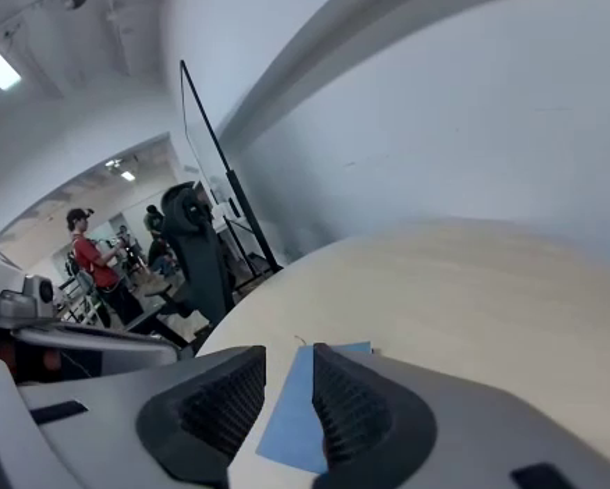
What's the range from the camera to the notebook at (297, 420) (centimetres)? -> 28.8
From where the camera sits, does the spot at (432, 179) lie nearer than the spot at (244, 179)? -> yep
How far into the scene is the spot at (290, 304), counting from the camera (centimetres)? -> 59.5
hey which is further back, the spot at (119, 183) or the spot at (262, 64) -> spot at (119, 183)
